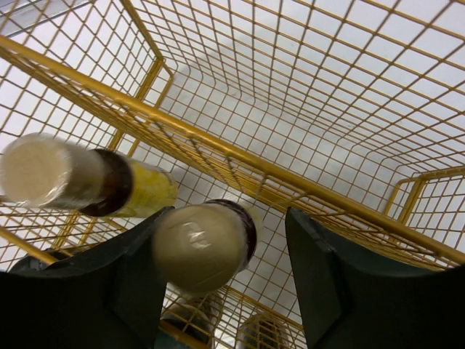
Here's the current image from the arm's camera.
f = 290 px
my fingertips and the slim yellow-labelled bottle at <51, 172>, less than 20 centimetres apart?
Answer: yes
